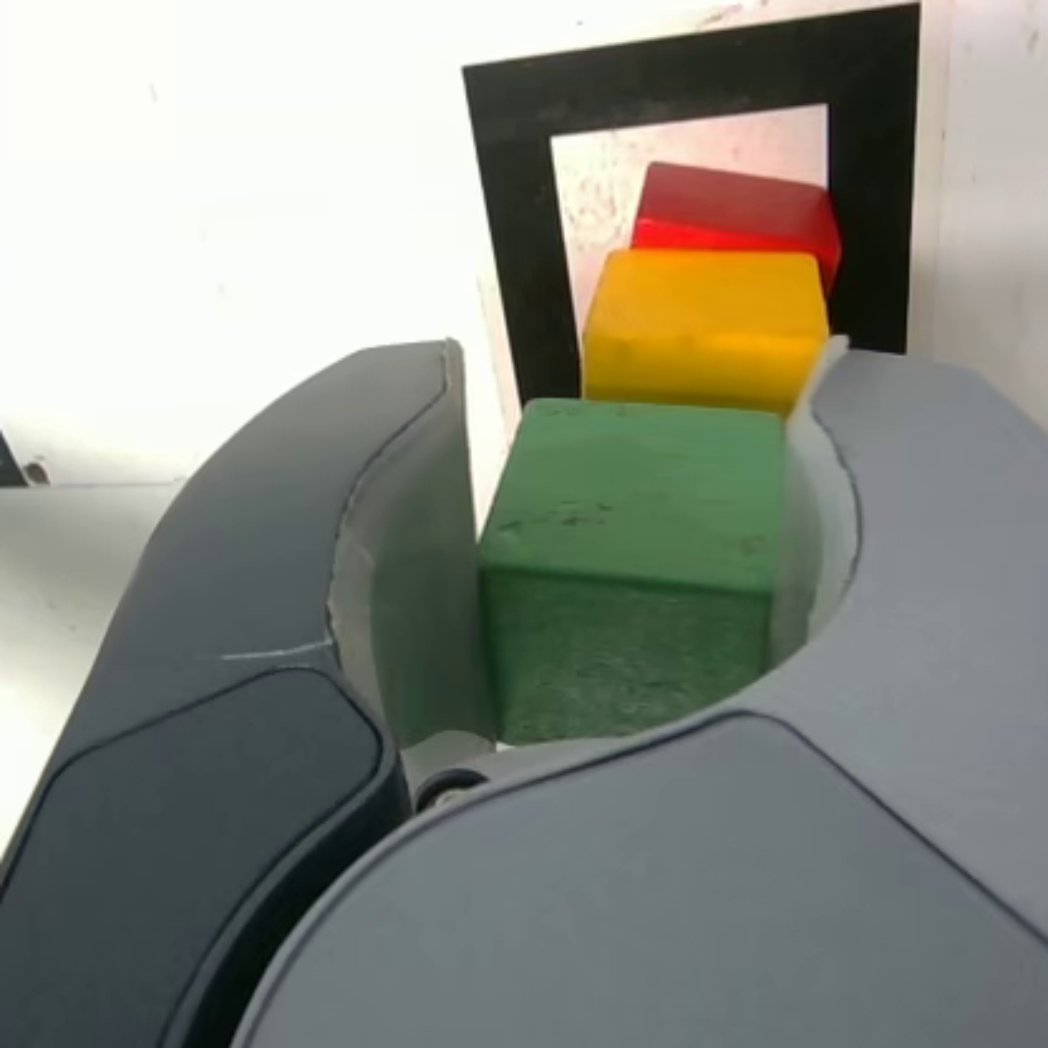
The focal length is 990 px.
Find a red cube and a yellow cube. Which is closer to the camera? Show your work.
Red cube: pixel (694, 210), depth: about 20.2 cm
Yellow cube: pixel (689, 328), depth: about 16.4 cm
Comparison: 16.4 < 20.2
Answer: yellow cube
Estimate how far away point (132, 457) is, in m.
0.306
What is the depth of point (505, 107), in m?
0.227
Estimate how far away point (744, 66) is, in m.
0.212
